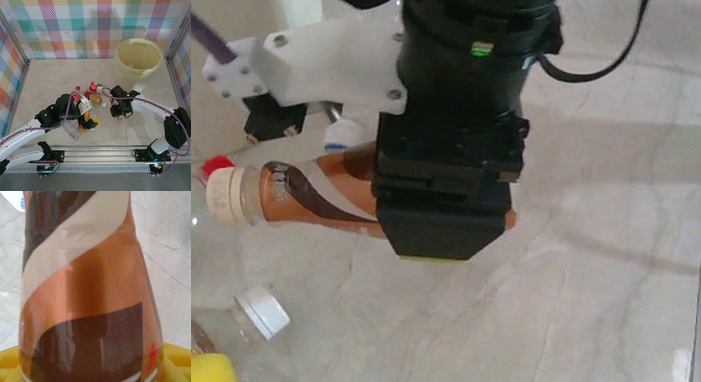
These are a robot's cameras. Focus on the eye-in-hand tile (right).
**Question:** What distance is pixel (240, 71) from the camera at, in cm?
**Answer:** The camera is 20.0 centimetres from pixel (240, 71).

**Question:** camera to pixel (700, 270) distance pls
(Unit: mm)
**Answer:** It's roughly 345 millimetres from the lens.

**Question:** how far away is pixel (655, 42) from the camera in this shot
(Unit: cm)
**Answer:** Depth: 49.8 centimetres.

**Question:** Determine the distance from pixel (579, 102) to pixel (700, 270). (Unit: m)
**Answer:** 0.181 metres or so.

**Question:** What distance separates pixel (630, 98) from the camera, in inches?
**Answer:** Its depth is about 17.8 inches.

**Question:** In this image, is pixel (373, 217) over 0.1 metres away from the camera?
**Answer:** yes

